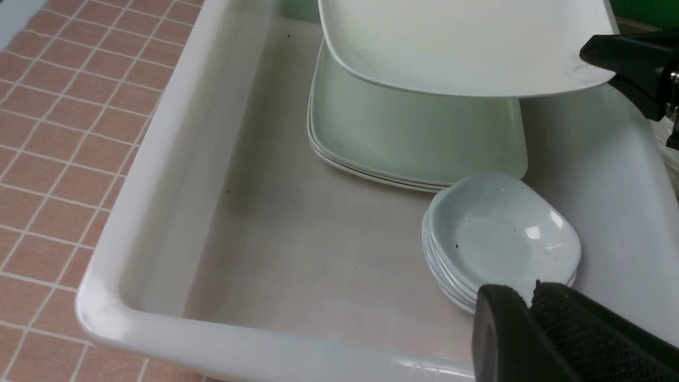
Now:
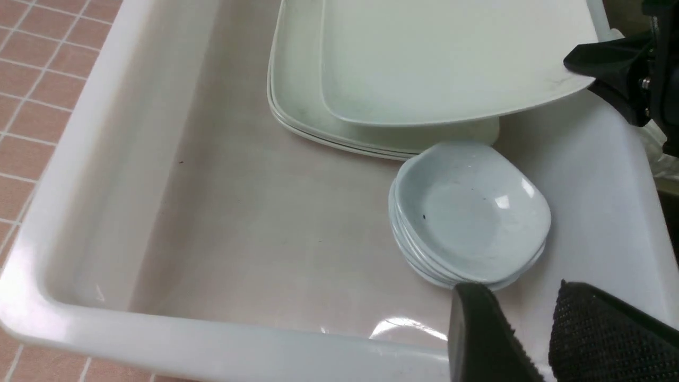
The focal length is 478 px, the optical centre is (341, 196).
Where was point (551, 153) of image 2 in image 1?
[580, 187]
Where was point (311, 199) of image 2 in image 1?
[347, 228]
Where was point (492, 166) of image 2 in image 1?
[522, 199]
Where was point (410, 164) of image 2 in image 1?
[442, 196]
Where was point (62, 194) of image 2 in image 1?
[135, 212]
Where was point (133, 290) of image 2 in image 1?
[182, 309]
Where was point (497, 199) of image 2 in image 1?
[528, 230]
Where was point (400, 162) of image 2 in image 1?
[432, 194]
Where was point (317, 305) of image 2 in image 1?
[353, 329]
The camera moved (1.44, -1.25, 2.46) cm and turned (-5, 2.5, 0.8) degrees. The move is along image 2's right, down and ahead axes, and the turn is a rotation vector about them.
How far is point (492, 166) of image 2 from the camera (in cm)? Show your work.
Same point in image 1: (522, 199)
Lens distortion: small
Without the rotation = (522, 199) rotated by (5, -2.5, -0.8) degrees = (499, 155)
Parallax in y = 155 − 166 = -11 px
Pixels from centre = 155 − 196 = -41 px
Depth = (focal length × move down − pixels from centre × move ahead) ÷ parallax = (478 × (-1.25) − (-41) × 2.46) ÷ (-11) = (-597.5 − (-100.86)) ÷ (-11) = -496.64 ÷ (-11) = 45.1 cm
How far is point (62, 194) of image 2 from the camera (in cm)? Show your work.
Same point in image 1: (135, 212)
Lens distortion: small
Without the rotation = (135, 212) rotated by (5, -2.5, -0.8) degrees = (110, 173)
Parallax in x = 110 − 62 = 48 px
Pixels from centre = 110 − 341 = -231 px
Depth = (focal length × move right − pixels from centre × move ahead) ÷ parallax = (478 × 1.44 − (-231) × 2.46) ÷ 48 = (688.32 − (-568.26)) ÷ 48 = 1256.58 ÷ 48 = 26.2 cm
